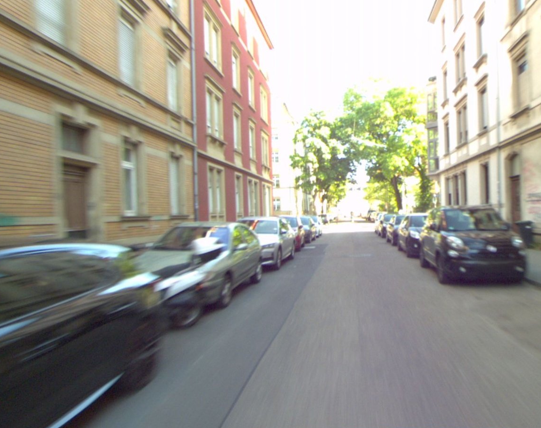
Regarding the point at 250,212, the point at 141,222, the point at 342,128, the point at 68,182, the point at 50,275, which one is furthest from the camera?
the point at 342,128

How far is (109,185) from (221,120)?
1015cm

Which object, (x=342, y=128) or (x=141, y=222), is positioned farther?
(x=342, y=128)

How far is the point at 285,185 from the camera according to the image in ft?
193

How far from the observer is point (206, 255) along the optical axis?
6.29 m

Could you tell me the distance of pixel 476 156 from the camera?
730 inches

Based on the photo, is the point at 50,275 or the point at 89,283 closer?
the point at 50,275

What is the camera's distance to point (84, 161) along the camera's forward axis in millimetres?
10898

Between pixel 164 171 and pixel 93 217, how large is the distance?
13.1ft

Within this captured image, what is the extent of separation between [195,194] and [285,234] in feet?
17.3

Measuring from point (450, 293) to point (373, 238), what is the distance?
685 inches

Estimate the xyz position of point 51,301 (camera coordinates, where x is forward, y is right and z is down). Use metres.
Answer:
(3.40, -1.50, 0.62)

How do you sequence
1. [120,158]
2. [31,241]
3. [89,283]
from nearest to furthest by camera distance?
1. [89,283]
2. [31,241]
3. [120,158]

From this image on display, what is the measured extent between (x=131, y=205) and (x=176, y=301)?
7612mm

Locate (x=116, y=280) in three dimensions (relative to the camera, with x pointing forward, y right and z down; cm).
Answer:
(427, -134, 61)

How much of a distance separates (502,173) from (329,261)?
319 inches

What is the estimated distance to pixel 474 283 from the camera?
7522mm

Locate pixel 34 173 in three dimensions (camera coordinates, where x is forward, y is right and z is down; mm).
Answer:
(9045, -4256, -765)

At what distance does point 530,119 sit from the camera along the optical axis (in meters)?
13.0

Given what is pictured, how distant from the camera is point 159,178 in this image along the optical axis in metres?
14.3

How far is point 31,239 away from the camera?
8.94m

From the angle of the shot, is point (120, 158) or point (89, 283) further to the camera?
point (120, 158)

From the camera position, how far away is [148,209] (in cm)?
1347
